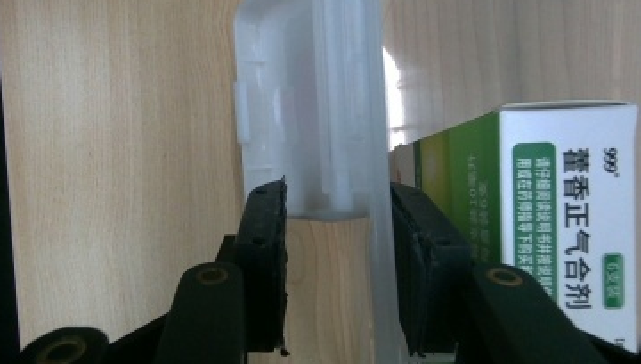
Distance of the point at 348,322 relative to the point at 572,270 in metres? A string stretched from the point at 572,270 to the point at 348,322 would measure 0.111 metres.
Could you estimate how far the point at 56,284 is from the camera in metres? The point at 56,284 has a depth from the camera of 0.173 metres.
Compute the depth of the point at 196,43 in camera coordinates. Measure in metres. In this image, the depth of the point at 196,43 is roughly 0.175 metres.
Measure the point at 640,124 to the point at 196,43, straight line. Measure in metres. The vector from the point at 640,124 to the point at 196,43 has a length of 0.203 metres.
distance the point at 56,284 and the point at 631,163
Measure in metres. The real-world distance between the point at 56,284 and the point at 631,163 is approximately 0.215 metres.
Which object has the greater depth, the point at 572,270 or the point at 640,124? Comparing how far the point at 572,270 and the point at 640,124 are from the camera, the farther is the point at 640,124.
